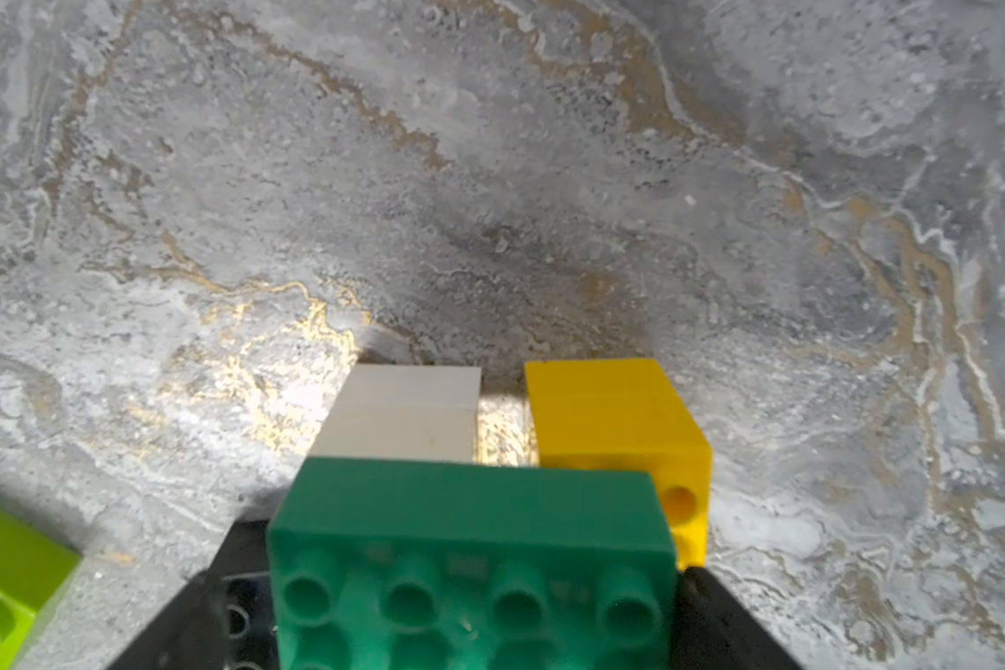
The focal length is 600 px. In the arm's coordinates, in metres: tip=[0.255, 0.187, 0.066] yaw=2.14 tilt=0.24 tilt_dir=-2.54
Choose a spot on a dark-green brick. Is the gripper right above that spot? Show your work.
Dark-green brick: pixel (467, 575)
Where the gripper would land: (459, 605)
Offset right in the image ~ 0.001 m
Offset up in the image ~ 0.010 m
Image right, in the arm's axes = (cos(yaw), sin(yaw)) = (cos(2.14), sin(2.14)) = (-0.539, 0.842)
Image up, in the arm's axes = (-sin(yaw), cos(yaw)) = (-0.842, -0.539)
Move = offset right * image right + offset up * image up = 0.001 * (-0.539, 0.842) + 0.010 * (-0.842, -0.539) = (-0.009, -0.005) m
New position = tip + move = (0.255, 0.187) + (-0.009, -0.005) = (0.246, 0.182) m
Distance to move = sqrt((-0.009)**2 + (-0.005)**2) = 0.010 m
Lined up (within 0.02 m)? 0.010 < 0.02, so yes
